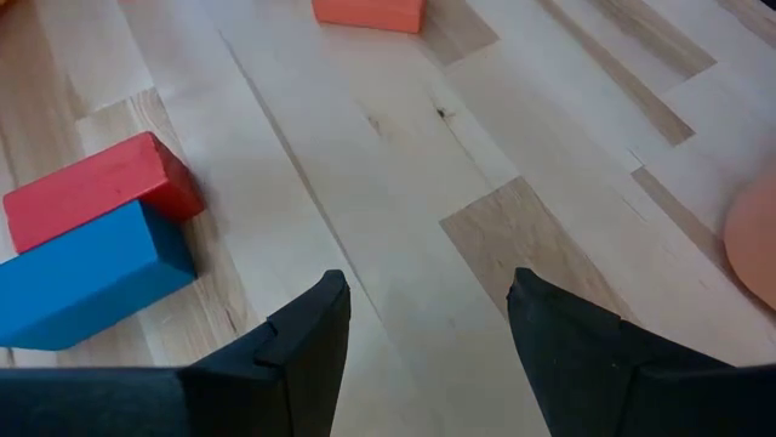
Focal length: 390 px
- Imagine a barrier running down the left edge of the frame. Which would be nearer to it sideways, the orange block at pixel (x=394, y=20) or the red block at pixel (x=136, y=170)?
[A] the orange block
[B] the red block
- [B] the red block
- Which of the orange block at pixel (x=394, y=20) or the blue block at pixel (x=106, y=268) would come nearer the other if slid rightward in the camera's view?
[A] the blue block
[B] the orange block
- [A] the blue block
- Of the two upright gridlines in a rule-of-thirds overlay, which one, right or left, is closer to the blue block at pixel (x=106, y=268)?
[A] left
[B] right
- [A] left
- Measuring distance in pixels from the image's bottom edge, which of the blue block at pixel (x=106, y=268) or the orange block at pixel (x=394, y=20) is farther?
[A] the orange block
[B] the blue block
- [A] the orange block
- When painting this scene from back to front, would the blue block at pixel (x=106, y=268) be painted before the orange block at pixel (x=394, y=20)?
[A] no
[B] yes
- [A] no
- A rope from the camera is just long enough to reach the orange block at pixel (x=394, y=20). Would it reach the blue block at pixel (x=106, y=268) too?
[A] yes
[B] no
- [A] yes
